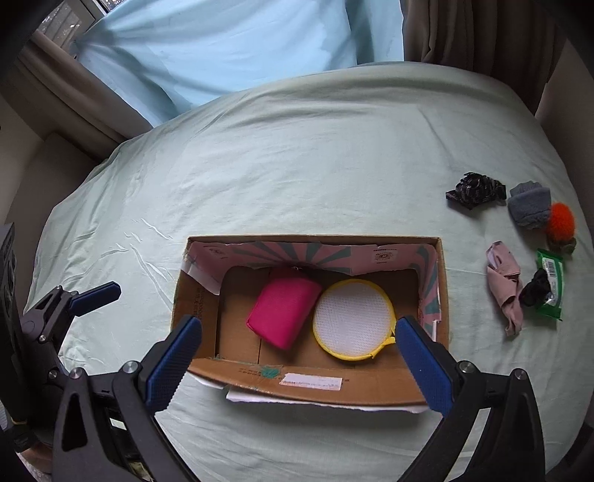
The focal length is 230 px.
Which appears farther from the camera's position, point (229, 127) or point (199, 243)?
point (229, 127)

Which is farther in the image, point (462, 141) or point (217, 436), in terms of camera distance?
point (462, 141)

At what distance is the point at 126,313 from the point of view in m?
0.401

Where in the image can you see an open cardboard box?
(208, 296)

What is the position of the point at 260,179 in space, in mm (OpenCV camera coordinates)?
(-67, -138, 408)

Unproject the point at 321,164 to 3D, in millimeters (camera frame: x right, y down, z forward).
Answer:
(44, -157, 382)

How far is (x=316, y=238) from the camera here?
0.235 m

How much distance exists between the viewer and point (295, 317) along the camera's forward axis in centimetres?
27.0

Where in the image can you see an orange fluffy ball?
[563, 221]

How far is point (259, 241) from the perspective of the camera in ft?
0.849

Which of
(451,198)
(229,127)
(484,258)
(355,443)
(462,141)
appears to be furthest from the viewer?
(229,127)

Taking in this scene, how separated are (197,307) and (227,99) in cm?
57.3

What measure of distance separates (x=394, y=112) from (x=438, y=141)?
114 millimetres

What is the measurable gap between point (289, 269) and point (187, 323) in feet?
0.661

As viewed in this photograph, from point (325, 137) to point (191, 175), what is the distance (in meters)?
0.315

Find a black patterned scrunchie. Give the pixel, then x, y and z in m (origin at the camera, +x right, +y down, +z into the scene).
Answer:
[476,189], at (0.265, -0.093, 0.248)

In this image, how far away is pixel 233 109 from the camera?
1.622 feet

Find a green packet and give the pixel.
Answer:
(553, 285)

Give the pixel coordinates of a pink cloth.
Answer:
(506, 289)

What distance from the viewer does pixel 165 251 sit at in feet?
1.367

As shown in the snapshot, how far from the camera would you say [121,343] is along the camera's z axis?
377 millimetres

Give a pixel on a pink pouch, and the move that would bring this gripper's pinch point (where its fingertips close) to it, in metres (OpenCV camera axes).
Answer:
[283,312], offset (-0.017, 0.036, 0.144)

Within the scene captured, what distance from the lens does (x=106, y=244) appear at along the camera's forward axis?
0.522 meters
